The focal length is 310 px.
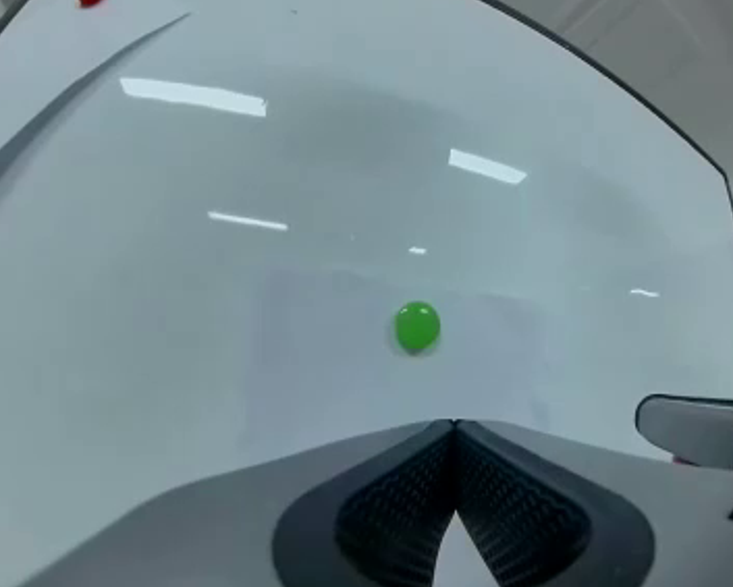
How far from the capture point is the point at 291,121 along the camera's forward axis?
0.205 metres

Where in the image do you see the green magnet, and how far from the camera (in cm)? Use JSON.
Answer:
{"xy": [416, 328], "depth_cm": 19.7}

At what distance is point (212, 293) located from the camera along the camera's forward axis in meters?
0.182

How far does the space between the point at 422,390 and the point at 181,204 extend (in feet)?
0.614

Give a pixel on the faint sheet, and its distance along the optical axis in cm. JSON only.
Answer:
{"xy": [497, 349], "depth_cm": 21.0}

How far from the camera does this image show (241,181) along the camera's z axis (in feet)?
0.635

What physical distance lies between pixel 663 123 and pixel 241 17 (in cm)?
62.8

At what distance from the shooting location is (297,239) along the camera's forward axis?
0.196m

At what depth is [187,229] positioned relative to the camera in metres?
0.184

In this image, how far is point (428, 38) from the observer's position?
240mm

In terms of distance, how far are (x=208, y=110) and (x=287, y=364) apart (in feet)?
0.567

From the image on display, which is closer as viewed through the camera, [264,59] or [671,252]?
[264,59]

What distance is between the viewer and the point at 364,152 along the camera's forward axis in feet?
0.695

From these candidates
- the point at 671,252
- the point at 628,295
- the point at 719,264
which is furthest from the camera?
the point at 719,264

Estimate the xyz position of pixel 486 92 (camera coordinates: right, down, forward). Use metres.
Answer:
(0.103, -0.192, 0.244)

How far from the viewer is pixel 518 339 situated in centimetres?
21.4

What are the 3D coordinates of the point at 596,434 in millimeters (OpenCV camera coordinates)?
(192, 132, 215)

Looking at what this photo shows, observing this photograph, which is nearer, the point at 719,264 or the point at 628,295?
the point at 628,295

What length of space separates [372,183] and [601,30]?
2.190 m
